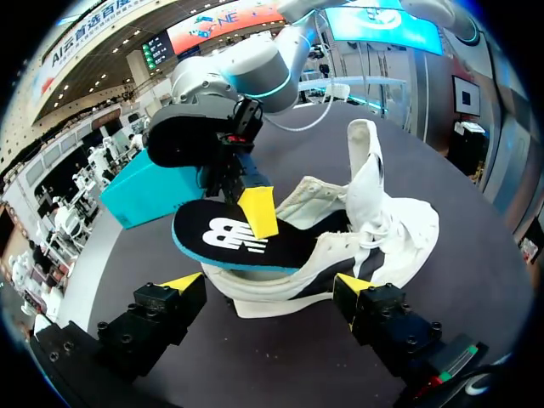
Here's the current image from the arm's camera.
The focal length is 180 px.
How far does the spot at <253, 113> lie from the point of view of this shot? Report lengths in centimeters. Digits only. 14.5
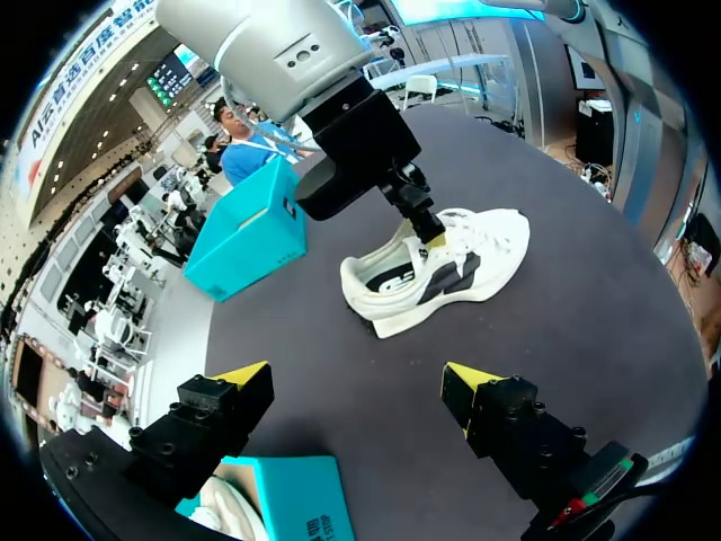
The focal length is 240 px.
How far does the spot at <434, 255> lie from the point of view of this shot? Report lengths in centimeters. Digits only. 26.4
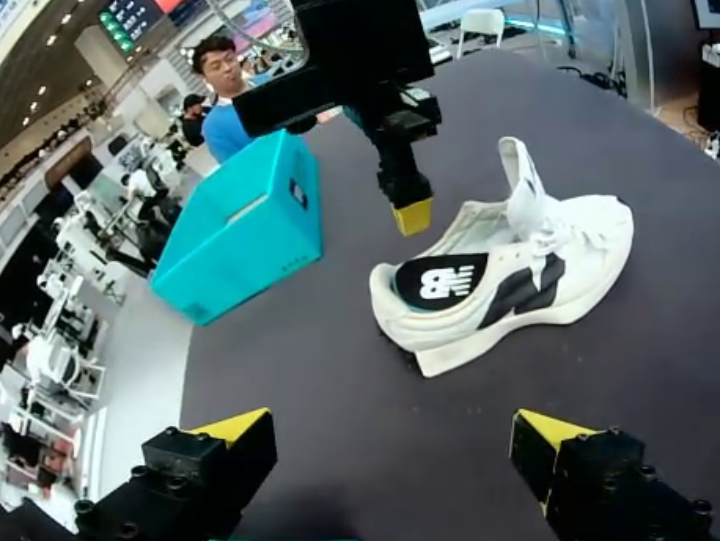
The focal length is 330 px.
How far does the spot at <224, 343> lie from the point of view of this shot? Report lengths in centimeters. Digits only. 53.6
